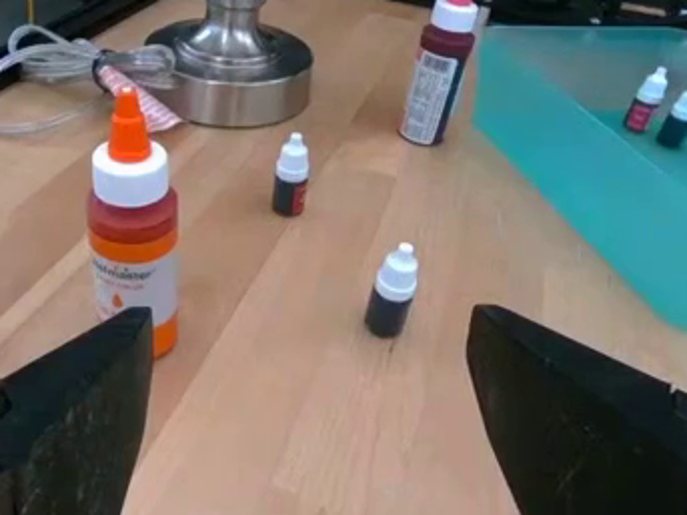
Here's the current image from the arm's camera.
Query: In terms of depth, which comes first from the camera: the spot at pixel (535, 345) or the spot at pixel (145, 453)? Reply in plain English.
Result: In this photo, of the spot at pixel (535, 345) and the spot at pixel (145, 453), the one closer to the camera is the spot at pixel (535, 345).
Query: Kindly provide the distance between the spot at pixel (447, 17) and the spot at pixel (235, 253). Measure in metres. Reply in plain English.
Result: The direct distance between the spot at pixel (447, 17) and the spot at pixel (235, 253) works out to 0.202 metres.
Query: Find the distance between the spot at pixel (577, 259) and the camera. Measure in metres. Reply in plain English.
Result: The spot at pixel (577, 259) is at a depth of 0.391 metres.
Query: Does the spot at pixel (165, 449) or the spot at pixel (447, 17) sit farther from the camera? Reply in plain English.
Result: Of the spot at pixel (165, 449) and the spot at pixel (447, 17), the one with the larger depth is the spot at pixel (447, 17).
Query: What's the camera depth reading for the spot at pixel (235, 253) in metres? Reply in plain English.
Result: The distance from the camera to the spot at pixel (235, 253) is 0.344 metres.
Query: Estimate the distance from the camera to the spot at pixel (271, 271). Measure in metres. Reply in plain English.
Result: Relative to the camera, the spot at pixel (271, 271) sits at a depth of 0.337 metres.
